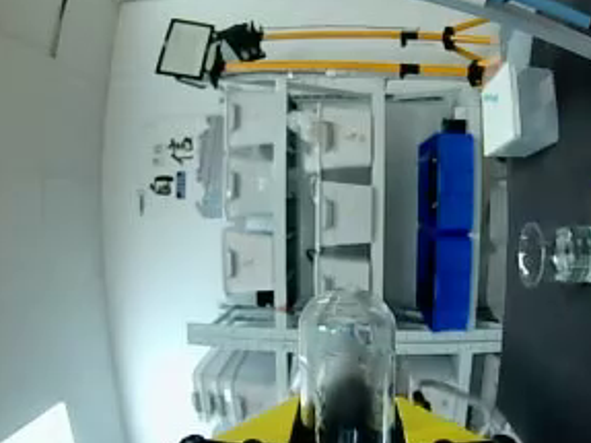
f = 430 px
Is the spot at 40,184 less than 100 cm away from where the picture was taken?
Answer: no
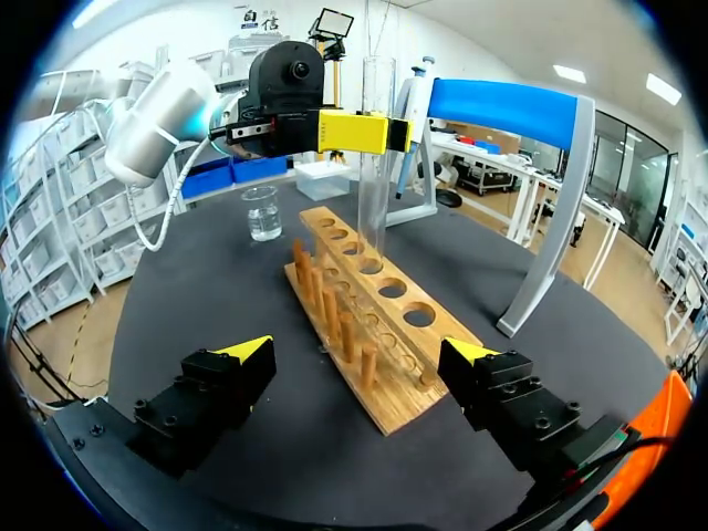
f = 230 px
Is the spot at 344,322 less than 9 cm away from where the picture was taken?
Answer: no
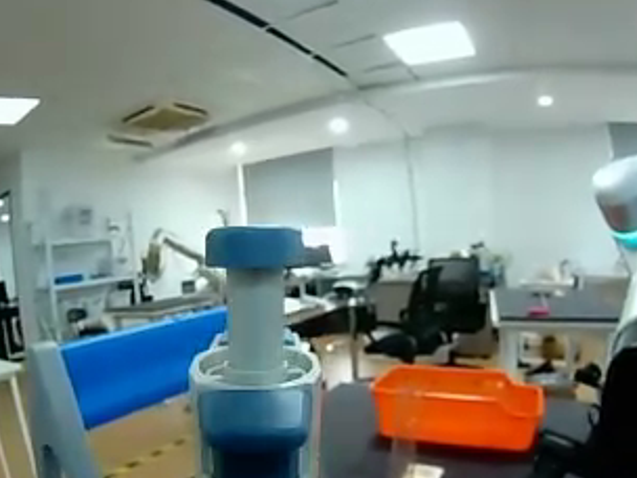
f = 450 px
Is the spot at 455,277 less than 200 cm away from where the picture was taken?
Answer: no
